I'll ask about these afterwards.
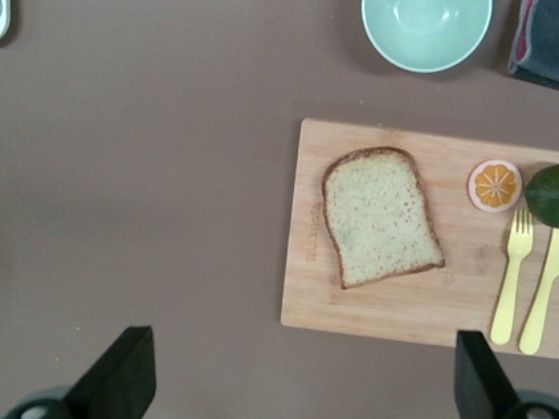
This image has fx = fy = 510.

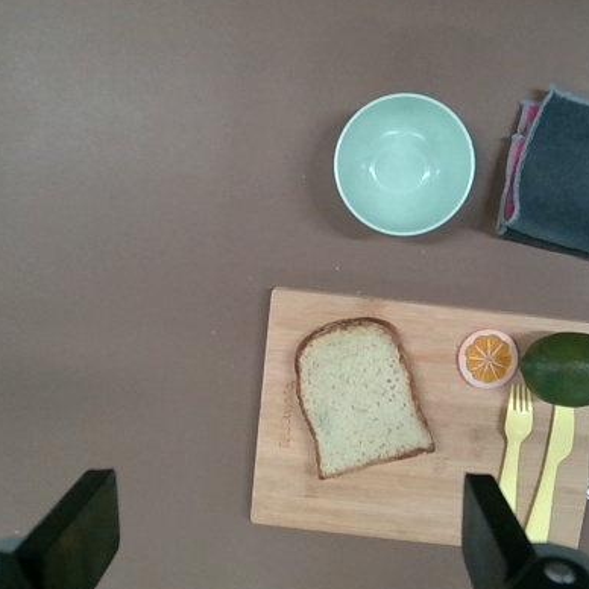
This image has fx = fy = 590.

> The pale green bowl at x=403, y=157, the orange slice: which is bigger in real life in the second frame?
pale green bowl
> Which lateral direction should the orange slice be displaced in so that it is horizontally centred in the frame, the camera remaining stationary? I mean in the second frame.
left
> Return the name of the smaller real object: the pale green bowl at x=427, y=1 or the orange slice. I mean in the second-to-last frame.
orange slice
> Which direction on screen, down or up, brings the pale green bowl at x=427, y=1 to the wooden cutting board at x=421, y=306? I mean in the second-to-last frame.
down
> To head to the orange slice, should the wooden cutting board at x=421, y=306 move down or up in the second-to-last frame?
up
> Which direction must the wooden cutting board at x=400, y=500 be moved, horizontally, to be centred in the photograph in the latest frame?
left
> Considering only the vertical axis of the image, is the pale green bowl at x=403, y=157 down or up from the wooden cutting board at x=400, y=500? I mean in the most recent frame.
up
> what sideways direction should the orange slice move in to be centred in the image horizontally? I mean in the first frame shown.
left
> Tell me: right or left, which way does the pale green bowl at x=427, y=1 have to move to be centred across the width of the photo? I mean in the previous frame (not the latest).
left
